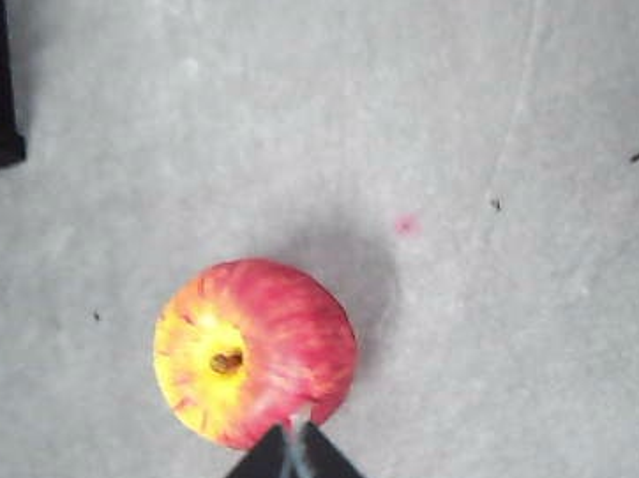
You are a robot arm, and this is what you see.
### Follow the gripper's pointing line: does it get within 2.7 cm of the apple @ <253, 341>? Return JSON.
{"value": false}

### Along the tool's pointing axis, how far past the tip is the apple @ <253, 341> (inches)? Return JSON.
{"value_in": 5.5}

